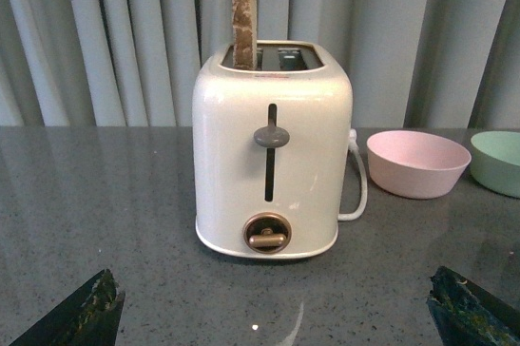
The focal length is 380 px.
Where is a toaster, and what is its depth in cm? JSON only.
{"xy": [270, 125], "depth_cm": 26.4}
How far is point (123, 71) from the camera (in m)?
0.61
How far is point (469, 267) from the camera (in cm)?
34.0
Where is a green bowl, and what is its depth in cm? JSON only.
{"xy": [492, 173], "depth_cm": 44.2}
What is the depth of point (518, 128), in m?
0.65
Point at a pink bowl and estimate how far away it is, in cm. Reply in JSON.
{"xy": [418, 155], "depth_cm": 50.0}
